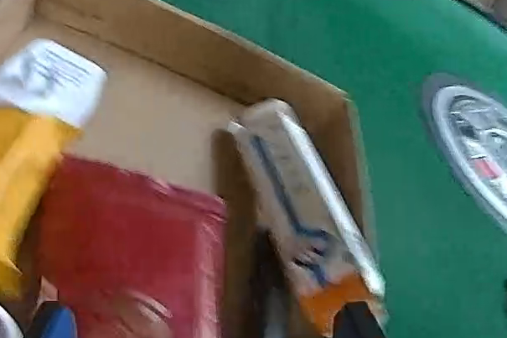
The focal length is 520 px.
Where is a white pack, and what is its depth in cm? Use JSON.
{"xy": [44, 82], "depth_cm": 22.4}
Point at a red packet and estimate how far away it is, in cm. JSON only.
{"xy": [141, 334], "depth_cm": 17.0}
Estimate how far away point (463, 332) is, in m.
0.272
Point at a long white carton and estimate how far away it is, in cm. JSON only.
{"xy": [304, 191], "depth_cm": 24.1}
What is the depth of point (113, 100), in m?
0.278
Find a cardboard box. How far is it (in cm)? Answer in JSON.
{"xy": [74, 15], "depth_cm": 29.6}
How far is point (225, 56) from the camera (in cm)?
30.4
